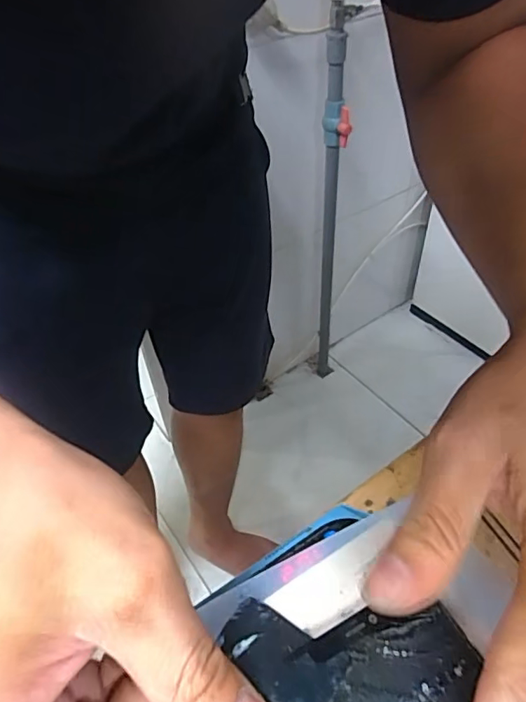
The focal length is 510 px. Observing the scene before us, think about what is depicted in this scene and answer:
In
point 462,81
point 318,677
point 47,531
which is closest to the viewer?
point 47,531

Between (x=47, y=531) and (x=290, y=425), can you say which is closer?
(x=47, y=531)

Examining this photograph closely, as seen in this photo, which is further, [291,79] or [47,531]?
[291,79]

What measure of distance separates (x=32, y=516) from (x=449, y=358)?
1300mm

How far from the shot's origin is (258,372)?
0.78m

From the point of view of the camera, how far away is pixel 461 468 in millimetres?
176

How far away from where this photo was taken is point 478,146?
0.27 metres

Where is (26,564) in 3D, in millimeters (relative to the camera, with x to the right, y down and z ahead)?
(-61, 55, 134)

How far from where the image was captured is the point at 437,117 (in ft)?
1.02

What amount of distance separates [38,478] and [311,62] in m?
0.88

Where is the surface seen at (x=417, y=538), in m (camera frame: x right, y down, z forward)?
(0.051, 0.062, 0.169)

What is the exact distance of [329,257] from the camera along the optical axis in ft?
3.61

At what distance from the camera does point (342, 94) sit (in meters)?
0.86

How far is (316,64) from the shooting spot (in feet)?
2.78

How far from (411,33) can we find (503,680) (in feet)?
1.11

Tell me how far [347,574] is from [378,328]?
1.30m

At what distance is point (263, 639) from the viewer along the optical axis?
171 millimetres

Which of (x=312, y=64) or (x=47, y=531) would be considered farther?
(x=312, y=64)

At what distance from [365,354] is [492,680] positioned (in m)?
1.28

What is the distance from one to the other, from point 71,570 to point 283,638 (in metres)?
0.08

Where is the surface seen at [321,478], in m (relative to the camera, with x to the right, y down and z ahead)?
(0.131, 0.281, 1.140)

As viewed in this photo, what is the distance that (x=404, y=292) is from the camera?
57.25 inches

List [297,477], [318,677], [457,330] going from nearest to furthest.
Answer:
[318,677]
[297,477]
[457,330]
